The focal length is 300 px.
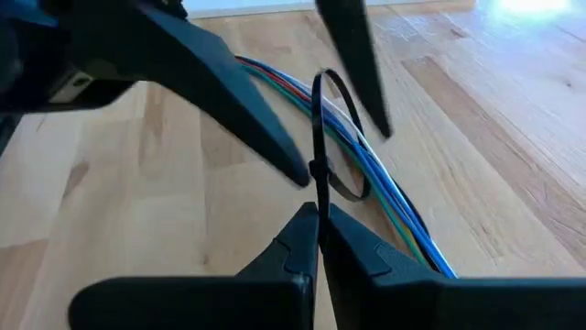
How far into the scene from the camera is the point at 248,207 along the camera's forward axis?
0.17m

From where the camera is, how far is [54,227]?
0.565ft

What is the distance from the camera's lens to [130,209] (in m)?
0.18

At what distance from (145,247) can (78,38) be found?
111mm

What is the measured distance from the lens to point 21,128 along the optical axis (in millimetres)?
232

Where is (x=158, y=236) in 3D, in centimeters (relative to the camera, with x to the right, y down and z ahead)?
(-7.5, 3.9, 16.5)

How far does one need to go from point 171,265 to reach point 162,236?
0.063ft

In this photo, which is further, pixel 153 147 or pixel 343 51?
pixel 153 147

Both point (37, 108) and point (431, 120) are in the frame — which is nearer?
point (37, 108)

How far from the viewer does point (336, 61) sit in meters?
0.27

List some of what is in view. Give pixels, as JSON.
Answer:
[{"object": "black zip tie", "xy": [321, 137]}, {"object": "cables", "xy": [366, 160]}]

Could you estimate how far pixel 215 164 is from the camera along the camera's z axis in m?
0.20

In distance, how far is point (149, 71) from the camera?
9.2cm

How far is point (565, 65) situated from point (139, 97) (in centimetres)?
36.4

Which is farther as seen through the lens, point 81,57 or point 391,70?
point 391,70

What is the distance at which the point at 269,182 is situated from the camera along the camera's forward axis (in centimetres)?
18.6

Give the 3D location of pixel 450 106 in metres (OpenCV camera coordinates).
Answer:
(0.119, -0.045, 0.224)

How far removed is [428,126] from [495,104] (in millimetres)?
62
